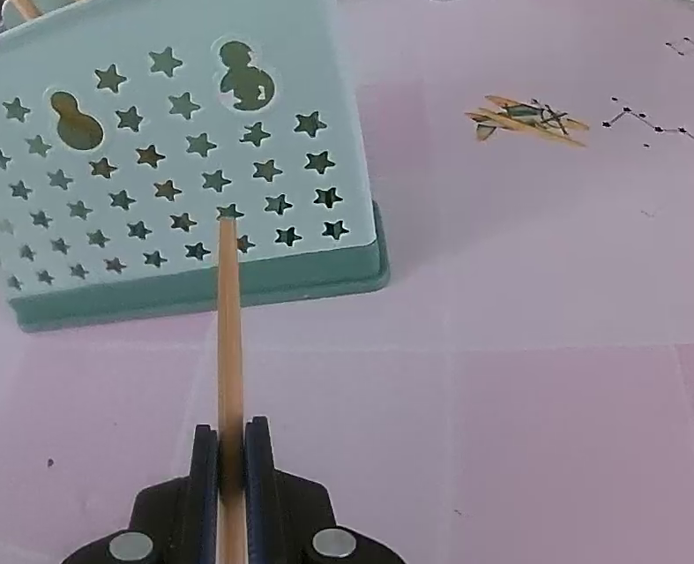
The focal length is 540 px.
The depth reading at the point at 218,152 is 17.1 cm.
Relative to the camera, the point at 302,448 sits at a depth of 18.4 cm.
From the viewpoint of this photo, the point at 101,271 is 21.0 cm away.
